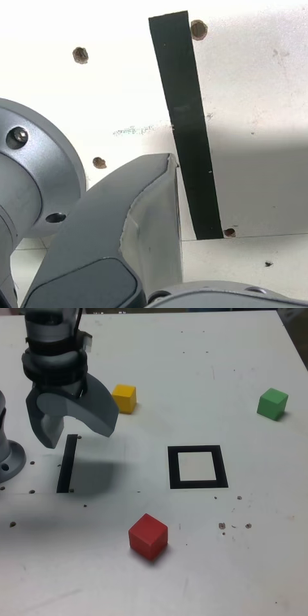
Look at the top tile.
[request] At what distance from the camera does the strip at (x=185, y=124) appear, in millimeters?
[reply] 186 millimeters
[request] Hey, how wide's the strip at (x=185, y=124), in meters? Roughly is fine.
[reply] 0.02 meters
